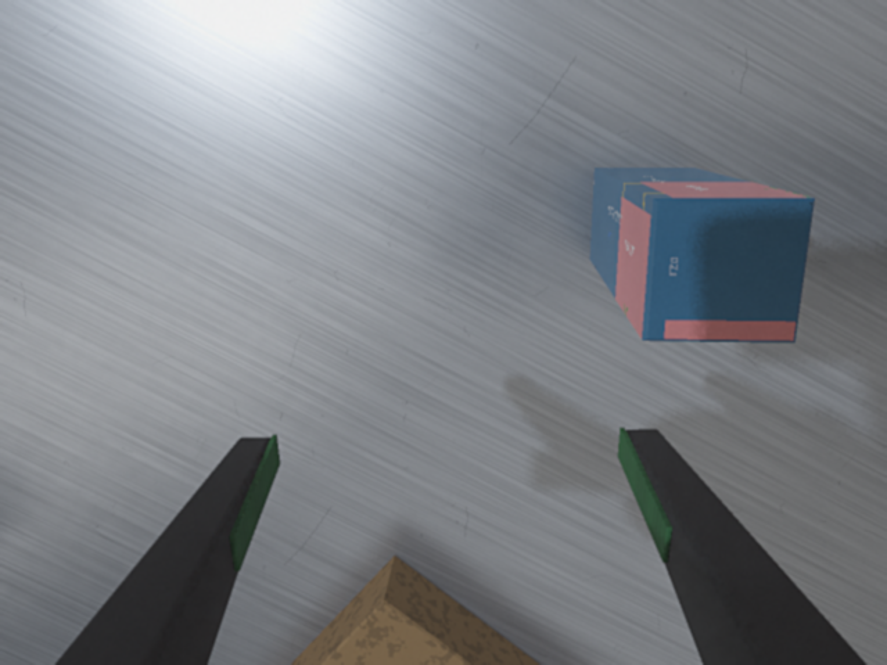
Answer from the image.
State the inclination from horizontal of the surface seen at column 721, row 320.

0 deg

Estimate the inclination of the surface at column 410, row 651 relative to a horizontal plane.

0 deg

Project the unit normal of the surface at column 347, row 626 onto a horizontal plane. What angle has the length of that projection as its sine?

89 deg

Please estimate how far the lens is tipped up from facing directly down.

17 deg

